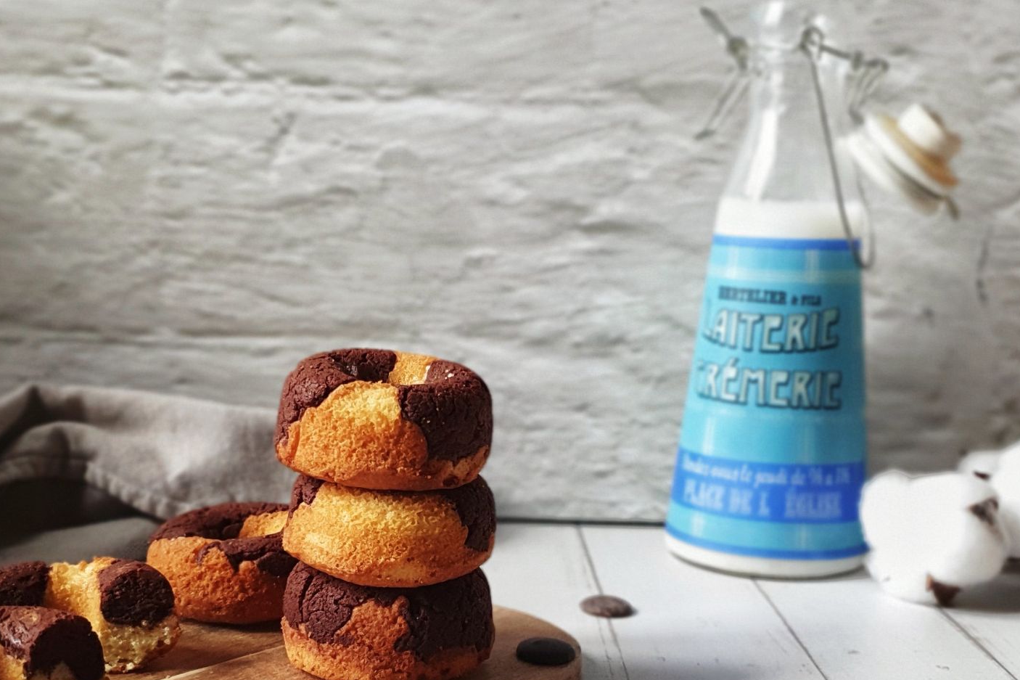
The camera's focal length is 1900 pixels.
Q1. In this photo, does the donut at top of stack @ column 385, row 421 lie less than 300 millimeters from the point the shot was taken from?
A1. No

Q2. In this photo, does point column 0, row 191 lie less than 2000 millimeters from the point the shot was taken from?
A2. Yes

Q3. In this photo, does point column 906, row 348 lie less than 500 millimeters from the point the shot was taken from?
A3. No

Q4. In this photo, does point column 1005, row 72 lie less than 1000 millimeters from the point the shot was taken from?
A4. Yes

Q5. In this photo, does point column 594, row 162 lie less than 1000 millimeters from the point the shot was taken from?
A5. Yes

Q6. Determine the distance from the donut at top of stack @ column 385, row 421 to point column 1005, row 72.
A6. Approx. 401 millimeters

